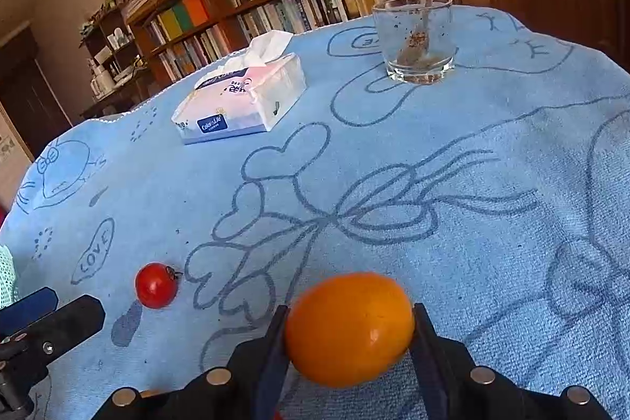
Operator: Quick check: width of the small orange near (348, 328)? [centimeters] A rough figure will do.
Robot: About 4 cm.
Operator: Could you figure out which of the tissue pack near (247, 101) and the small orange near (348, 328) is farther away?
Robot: The tissue pack.
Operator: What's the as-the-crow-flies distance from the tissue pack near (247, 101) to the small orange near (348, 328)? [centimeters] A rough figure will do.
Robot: About 24 cm.
